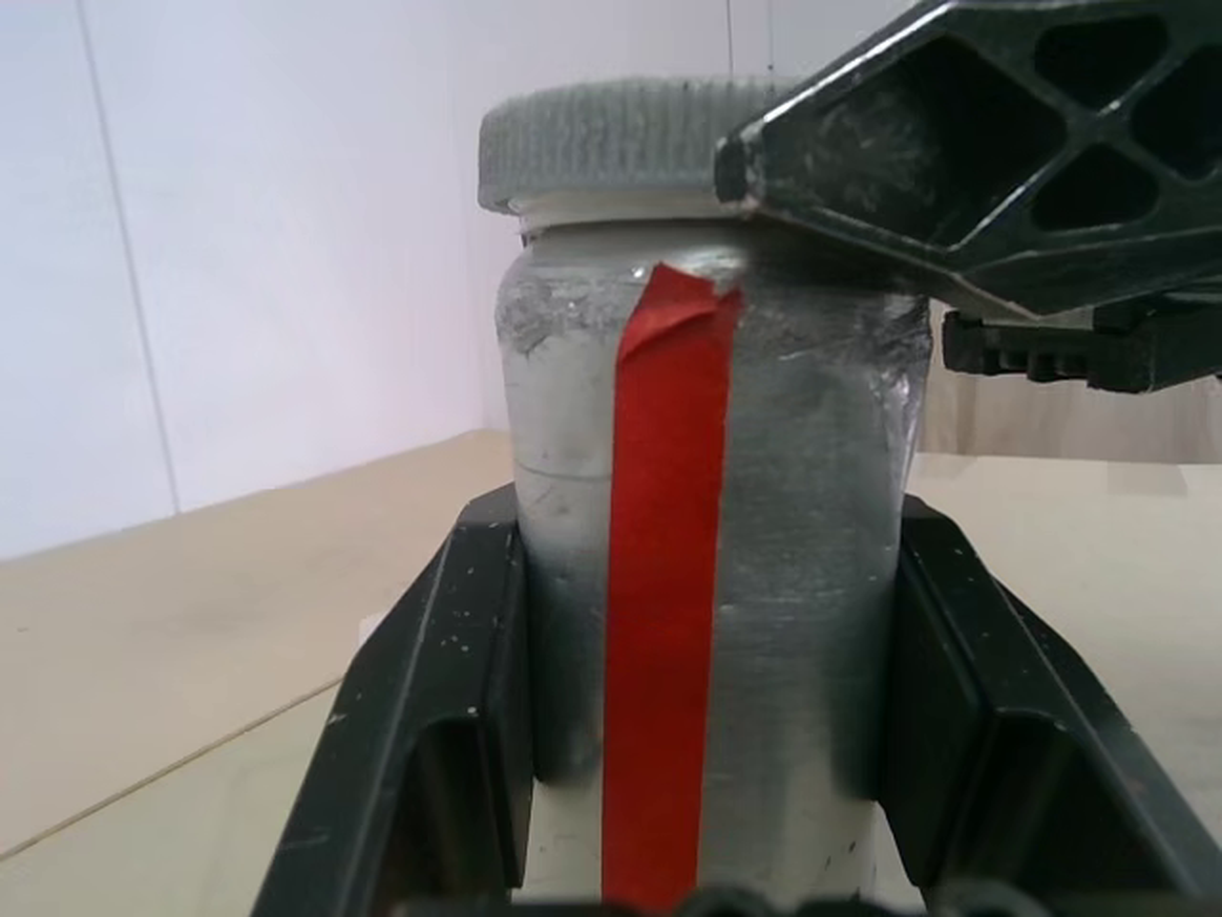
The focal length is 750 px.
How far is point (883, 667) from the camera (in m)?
0.073
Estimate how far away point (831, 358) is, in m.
0.061
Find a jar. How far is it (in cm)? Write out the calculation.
Location: (707, 574)
Opposite edges: (519, 505), (904, 479)
Apparent size = √((904 - 519)² + (505 - 479)²) = 386 px
Physical size ≈ 3.6 cm
Depth = focal length · physical size / apparent size = 750 · 3.6 / 386 = 7.0 cm
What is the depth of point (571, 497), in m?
0.067
